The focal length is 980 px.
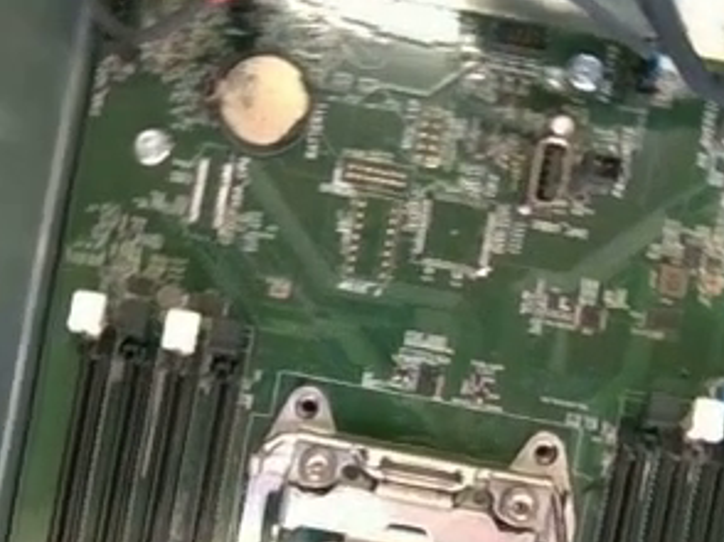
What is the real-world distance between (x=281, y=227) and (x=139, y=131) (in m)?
0.04

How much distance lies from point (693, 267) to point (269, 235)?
97 mm

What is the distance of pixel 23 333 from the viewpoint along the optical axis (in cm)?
21.5

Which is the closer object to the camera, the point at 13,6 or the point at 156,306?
the point at 13,6

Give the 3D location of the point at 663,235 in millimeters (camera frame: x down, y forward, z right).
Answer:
(-8, 228, 69)

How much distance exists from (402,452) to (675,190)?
8.7cm

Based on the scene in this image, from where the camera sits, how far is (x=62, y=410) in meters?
0.22

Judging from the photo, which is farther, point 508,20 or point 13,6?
point 508,20

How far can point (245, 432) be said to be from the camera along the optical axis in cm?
22.2

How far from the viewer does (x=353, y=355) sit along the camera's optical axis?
0.22m

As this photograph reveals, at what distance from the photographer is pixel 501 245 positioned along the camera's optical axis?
0.23m

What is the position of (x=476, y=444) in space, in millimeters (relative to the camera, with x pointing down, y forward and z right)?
(40, 223, 26)

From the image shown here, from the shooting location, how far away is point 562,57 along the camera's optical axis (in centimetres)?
23.0

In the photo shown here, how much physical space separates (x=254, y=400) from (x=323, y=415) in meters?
0.02

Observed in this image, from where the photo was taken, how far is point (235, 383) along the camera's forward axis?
21.9cm

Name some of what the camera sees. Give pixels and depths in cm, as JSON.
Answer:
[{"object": "thin silver cpu cover", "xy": [410, 486], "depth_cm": 21.7}]

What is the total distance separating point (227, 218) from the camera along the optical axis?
22.6 centimetres
